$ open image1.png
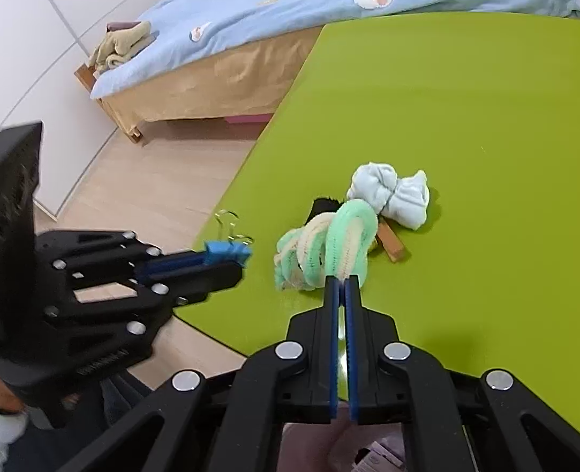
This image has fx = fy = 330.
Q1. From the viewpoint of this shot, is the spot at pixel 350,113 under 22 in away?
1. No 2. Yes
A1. 2

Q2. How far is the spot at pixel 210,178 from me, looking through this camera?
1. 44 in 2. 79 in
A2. 1

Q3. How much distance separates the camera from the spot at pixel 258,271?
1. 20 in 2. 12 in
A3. 2

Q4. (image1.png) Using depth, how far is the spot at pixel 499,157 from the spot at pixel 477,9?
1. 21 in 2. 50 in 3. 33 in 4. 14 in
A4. 4

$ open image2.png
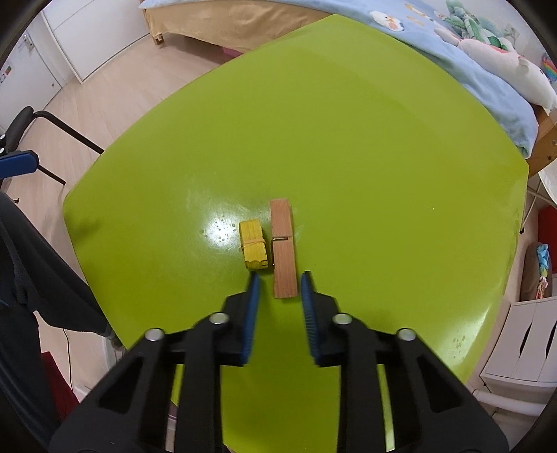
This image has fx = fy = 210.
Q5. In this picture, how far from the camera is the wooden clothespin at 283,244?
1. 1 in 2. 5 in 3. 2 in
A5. 2

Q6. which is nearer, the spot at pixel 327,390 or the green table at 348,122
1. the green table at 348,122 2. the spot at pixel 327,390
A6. 2

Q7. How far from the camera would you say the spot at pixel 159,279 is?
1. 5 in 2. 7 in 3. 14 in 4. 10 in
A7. 1

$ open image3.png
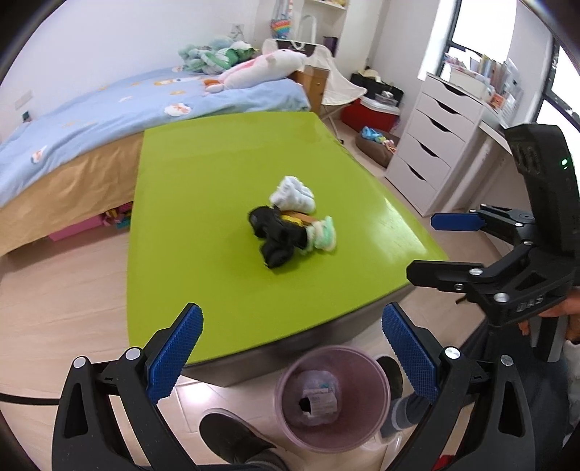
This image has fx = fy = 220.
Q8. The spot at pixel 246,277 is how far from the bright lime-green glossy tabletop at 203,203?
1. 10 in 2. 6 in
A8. 2

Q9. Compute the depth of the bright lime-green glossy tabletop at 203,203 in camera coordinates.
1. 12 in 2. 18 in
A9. 1

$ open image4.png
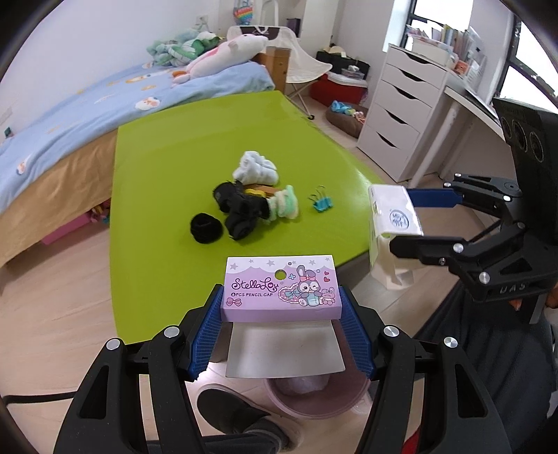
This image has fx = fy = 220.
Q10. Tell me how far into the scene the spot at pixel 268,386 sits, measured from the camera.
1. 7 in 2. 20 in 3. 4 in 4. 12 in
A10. 4

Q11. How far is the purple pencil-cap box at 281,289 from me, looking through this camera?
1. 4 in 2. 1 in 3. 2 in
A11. 1

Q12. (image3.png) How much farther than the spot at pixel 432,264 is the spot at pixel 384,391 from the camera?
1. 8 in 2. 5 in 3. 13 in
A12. 1

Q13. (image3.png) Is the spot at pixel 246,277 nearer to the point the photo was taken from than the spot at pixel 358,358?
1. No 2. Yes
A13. 2

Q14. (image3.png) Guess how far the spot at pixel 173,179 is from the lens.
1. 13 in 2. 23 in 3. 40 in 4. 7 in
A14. 1

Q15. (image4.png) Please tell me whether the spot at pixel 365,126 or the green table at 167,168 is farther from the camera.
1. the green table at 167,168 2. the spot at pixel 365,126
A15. 2

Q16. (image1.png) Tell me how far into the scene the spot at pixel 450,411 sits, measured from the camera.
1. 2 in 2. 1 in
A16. 1

